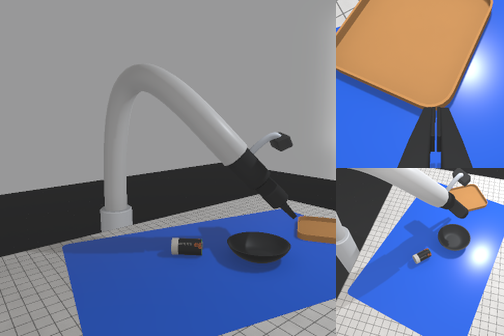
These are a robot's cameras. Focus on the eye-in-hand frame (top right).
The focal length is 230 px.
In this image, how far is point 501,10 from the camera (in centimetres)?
24.1

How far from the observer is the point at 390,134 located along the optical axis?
214mm

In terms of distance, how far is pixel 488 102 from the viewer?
209 millimetres

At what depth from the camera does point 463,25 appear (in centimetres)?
23.8

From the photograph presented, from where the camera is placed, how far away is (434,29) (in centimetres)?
24.2

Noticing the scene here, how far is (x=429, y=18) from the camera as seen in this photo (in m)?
0.25

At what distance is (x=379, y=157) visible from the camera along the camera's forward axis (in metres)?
0.21

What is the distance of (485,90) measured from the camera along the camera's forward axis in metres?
0.21
